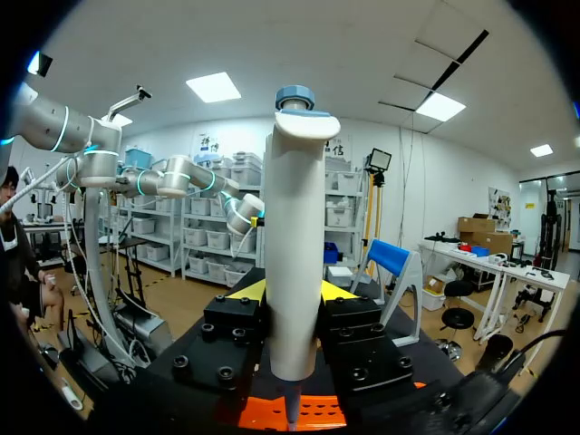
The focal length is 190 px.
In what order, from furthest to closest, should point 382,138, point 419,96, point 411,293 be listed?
point 382,138
point 411,293
point 419,96

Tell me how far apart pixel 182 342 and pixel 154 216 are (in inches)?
136.61

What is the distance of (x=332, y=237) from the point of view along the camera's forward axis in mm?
2685

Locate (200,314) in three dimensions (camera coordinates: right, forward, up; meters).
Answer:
(-0.939, 1.557, -1.036)

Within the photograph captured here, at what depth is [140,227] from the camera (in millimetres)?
2430

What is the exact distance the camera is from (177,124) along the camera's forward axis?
2.917 m

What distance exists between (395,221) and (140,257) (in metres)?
4.257

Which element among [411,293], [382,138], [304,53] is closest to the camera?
[304,53]

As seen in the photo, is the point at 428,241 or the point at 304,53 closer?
the point at 304,53

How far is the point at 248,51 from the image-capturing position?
1.339m

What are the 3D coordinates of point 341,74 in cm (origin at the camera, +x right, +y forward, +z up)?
(52.1, 166.9, 151.5)

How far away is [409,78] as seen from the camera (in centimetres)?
144.7

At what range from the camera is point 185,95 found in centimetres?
202.5

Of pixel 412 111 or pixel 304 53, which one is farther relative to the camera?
pixel 412 111

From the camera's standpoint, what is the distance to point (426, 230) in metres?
2.584

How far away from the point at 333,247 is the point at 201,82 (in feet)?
8.923

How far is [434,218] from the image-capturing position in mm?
2574

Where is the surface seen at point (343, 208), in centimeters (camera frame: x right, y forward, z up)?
(55.7, 208.8, 3.5)

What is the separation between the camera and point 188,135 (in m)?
2.909

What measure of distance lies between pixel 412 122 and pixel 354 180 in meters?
1.611

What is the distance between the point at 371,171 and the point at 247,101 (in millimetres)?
1941

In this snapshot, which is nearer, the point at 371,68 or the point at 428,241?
the point at 371,68

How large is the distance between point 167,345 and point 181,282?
60.36 inches
